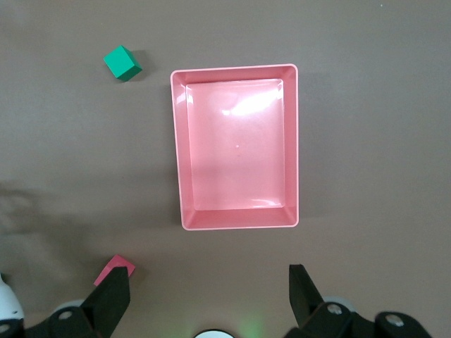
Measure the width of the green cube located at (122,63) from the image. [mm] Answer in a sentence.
The real width of the green cube located at (122,63) is roughly 58 mm.
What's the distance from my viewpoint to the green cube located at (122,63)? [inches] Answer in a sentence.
From where the picture was taken, the green cube located at (122,63) is about 22.2 in away.
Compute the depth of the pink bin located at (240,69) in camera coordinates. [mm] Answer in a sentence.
The distance between the lens and the pink bin located at (240,69) is 520 mm.
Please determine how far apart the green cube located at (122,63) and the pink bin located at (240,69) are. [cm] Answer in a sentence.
A string stretched from the green cube located at (122,63) to the pink bin located at (240,69) would measure 24.9 cm.
